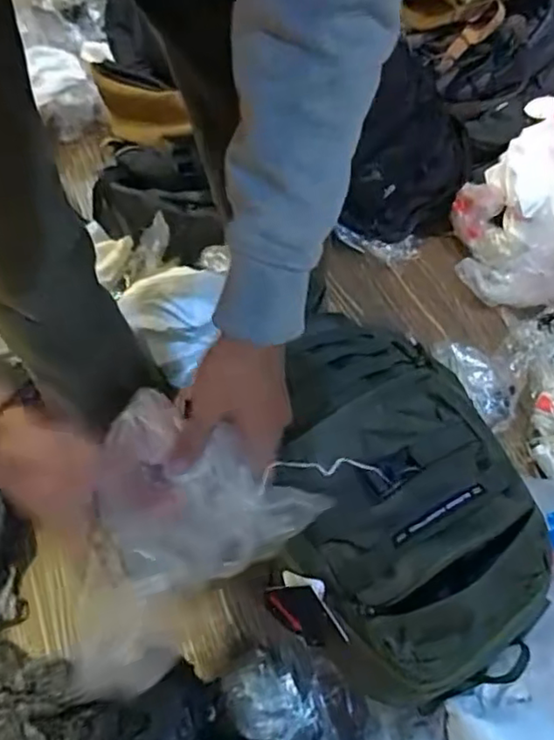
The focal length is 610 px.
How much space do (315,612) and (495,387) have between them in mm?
409

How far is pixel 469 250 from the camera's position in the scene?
1.075 metres

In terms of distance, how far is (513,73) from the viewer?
44.40 inches

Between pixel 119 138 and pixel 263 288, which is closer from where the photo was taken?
pixel 263 288

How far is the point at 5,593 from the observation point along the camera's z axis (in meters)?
0.826

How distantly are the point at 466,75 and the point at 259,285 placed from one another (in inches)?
38.63

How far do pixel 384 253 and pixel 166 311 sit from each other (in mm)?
465

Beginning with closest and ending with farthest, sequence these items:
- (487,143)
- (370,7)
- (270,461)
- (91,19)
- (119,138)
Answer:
1. (370,7)
2. (270,461)
3. (487,143)
4. (119,138)
5. (91,19)

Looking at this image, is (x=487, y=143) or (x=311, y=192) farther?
(x=487, y=143)

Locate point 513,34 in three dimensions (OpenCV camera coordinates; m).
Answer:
(0.463, -0.649, 1.132)

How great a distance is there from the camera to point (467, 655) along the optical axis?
1.662 ft

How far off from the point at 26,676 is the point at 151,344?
418 millimetres

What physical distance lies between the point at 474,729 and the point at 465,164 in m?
0.899

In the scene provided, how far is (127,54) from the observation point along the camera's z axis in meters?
1.393

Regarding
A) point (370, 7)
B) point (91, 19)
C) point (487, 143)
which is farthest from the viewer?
point (91, 19)

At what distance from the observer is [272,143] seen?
1.222ft

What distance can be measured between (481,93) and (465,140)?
15.6cm

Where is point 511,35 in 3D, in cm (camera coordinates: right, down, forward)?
(46.0, -64.8, 113.3)

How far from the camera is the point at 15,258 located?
0.520m

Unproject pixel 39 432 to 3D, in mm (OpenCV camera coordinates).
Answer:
(-132, 36, 382)

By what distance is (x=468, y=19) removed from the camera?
1104mm

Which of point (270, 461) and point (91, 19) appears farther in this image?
point (91, 19)

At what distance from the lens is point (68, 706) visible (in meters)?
0.741
